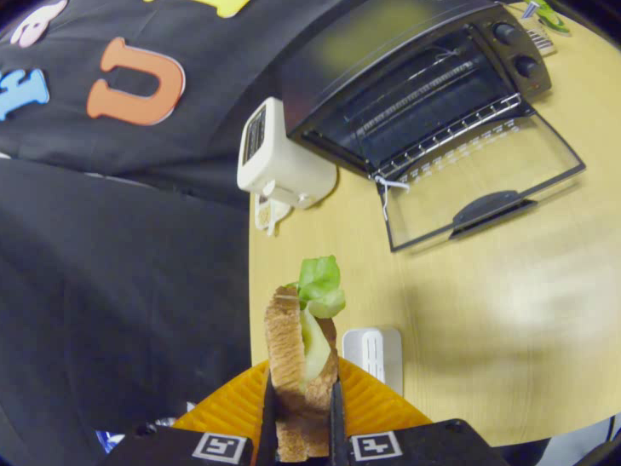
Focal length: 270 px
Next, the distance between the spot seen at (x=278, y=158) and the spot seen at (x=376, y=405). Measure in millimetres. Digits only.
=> 377
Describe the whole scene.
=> A gripper with orange fingers holds a piece of brown bread with green leafy filling above a light wood-coloured table. A black toaster oven stands on the table with its door open, near two white objects. Dark cloth hangs behind the table, with colourful letter shapes on it.
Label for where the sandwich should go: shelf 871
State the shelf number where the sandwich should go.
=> The sandwich should go on shelf 871.
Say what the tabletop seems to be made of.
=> Light wood or wood laminate
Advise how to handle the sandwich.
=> Grip gently and keep the filling in
